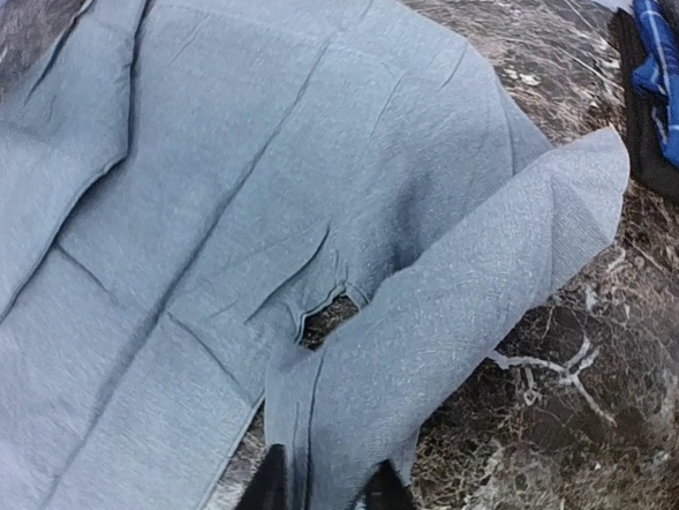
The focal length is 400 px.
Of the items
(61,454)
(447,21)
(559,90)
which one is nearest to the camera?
(61,454)

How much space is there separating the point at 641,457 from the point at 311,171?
27.1 cm

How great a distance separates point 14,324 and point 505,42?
0.414m

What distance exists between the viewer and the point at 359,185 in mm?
209

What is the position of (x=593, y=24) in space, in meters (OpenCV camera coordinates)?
(0.245, -0.219, 0.280)

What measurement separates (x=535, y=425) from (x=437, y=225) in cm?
12.4

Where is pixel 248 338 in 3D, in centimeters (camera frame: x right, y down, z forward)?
(-4.6, 4.3, 19.5)

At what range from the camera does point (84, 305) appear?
198mm

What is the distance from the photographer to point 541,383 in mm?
190

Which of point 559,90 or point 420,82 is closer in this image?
point 420,82

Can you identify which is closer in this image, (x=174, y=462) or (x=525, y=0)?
(x=174, y=462)

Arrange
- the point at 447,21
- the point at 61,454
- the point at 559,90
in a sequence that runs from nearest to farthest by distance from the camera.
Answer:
the point at 61,454 → the point at 559,90 → the point at 447,21

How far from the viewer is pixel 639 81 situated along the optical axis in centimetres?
21.2

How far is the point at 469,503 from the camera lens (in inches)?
6.73

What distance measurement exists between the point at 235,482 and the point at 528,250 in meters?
0.175

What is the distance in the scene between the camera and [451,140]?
0.224m

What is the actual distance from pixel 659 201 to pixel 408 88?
0.203 metres

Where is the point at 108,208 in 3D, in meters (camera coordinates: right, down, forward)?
(-0.146, -0.030, 0.220)

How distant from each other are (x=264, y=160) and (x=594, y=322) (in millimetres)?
219

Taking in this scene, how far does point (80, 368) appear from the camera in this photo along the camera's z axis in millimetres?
186

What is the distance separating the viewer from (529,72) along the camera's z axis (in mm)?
256

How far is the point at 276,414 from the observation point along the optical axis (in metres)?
0.177
